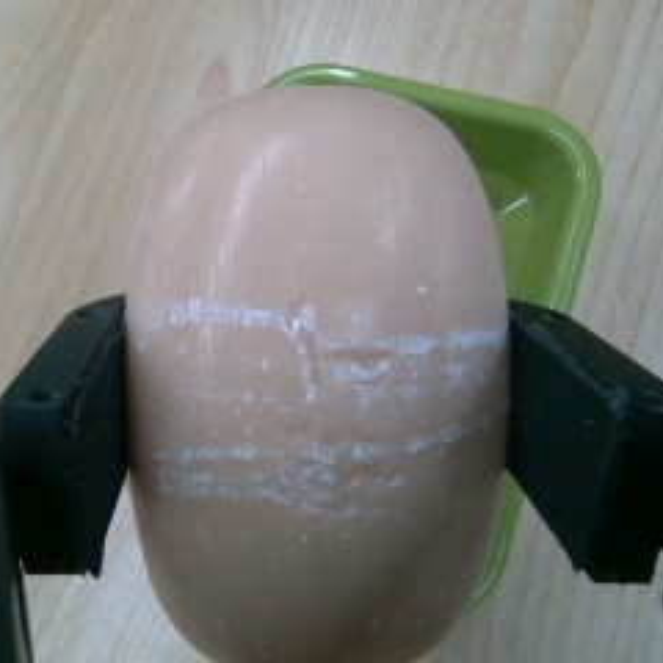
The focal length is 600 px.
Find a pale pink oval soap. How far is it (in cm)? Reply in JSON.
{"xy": [316, 374], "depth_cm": 7.4}
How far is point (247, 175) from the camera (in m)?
0.08
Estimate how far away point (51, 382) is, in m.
0.07
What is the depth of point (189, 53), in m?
0.21
